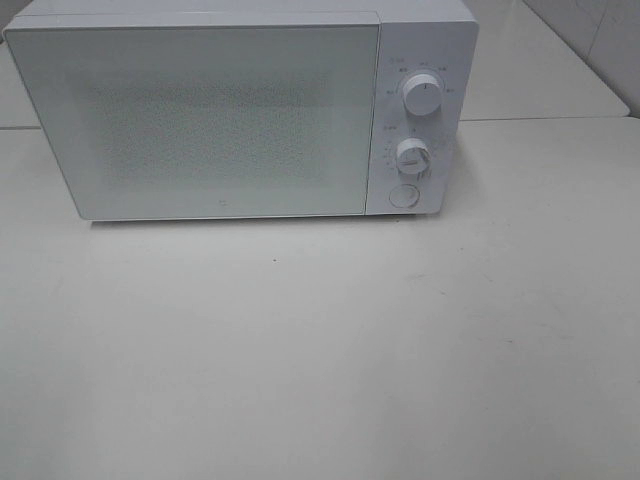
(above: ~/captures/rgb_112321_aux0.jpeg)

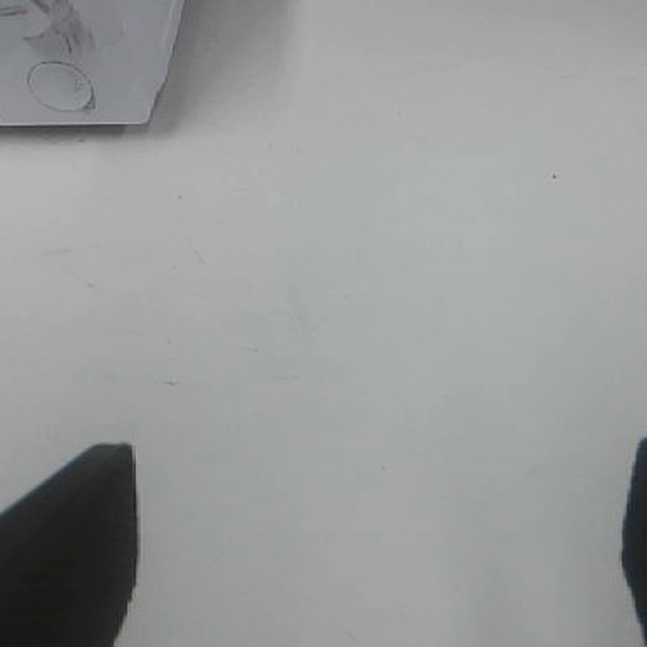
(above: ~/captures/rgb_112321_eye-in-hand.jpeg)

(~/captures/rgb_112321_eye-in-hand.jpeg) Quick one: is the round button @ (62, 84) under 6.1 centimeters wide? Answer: yes
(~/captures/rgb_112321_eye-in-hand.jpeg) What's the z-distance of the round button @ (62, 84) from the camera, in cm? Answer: The camera is 49.1 centimeters from the round button @ (62, 84).
